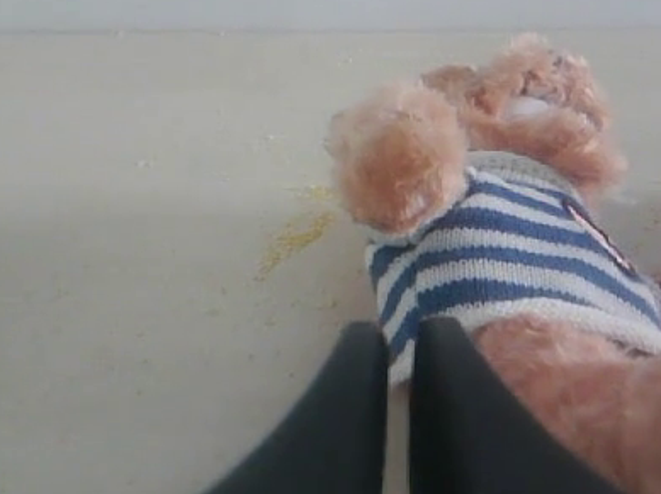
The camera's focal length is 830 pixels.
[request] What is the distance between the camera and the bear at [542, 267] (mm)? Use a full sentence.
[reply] From the lens, the bear at [542, 267] is about 262 mm away.
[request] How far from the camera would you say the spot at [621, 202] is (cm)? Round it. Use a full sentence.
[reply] The z-distance from the camera to the spot at [621, 202] is 47 cm.
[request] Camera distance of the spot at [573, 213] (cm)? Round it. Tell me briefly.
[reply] The spot at [573, 213] is at a depth of 30 cm.
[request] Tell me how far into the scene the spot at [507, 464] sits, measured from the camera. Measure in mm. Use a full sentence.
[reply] The range from the camera to the spot at [507, 464] is 82 mm.
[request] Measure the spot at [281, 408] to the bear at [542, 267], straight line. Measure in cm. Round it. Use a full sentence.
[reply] The spot at [281, 408] and the bear at [542, 267] sit about 14 cm from each other.
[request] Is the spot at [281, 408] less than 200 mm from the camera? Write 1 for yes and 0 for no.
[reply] 0
